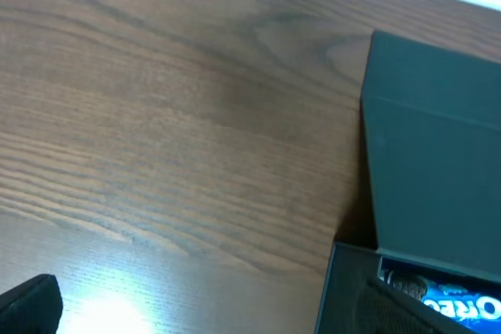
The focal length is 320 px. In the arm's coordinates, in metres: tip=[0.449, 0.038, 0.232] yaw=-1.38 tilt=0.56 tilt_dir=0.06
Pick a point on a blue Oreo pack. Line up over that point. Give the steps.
Blue Oreo pack: at (481, 305)
Spot straight below the gripper: (185, 233)
Offset right in the image ≈ 0.286 m
Offset up in the image ≈ -0.066 m
Image right, in the arm's axes = (cos(yaw), sin(yaw)) = (cos(-1.38), sin(-1.38)) = (0.190, -0.982)
Image up, in the arm's axes = (-sin(yaw), cos(yaw)) = (0.982, 0.190)
Move = offset right * image right + offset up * image up = 0.286 * (0.190, -0.982) + (-0.066) * (0.982, 0.190) = (-0.010, -0.293) m
Goal = tip + move = (0.449, 0.038) + (-0.010, -0.293) = (0.439, -0.255) m
Distance to move = sqrt((-0.010)^2 + (-0.293)^2) = 0.293 m
Already lined up (within 0.02 m)? 0.293 >= 0.02, so no
